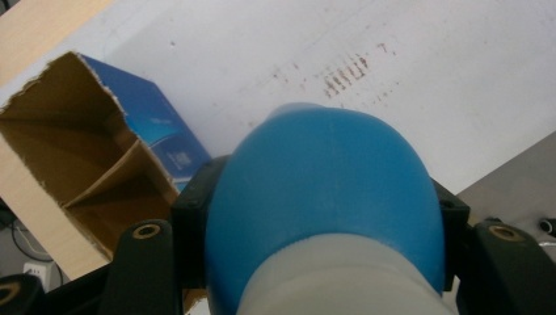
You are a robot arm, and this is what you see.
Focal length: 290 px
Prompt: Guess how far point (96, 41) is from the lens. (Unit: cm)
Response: 38.8 cm

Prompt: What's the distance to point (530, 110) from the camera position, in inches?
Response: 15.9 in

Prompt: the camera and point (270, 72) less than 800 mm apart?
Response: yes

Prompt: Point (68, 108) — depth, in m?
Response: 0.308 m

